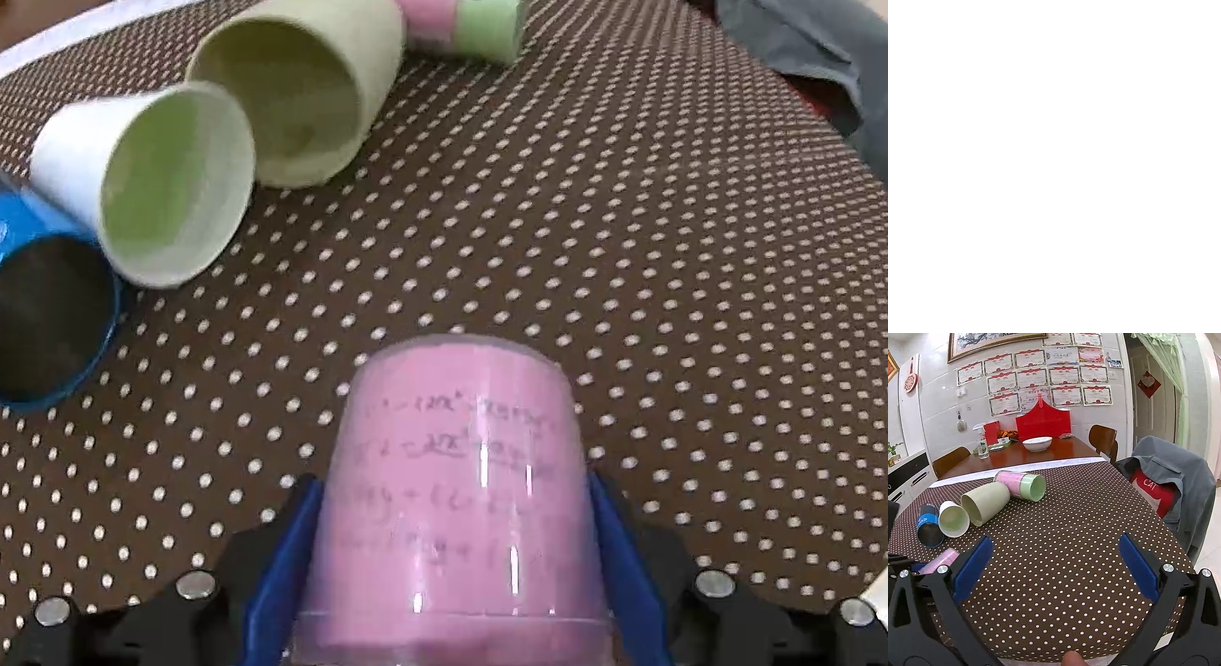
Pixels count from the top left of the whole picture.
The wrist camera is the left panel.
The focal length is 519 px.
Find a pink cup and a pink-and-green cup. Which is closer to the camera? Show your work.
Pink cup: at (454, 513), depth ≈ 8.5 cm
Pink-and-green cup: at (439, 2), depth ≈ 23.0 cm
Depths: 8.5 < 23.0
Closer to the camera: pink cup
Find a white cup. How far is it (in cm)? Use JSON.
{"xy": [152, 184], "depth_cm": 16.6}
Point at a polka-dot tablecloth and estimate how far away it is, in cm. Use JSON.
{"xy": [616, 259], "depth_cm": 20.6}
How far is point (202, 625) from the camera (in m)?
0.07
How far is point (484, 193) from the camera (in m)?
0.22
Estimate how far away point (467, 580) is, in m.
0.08
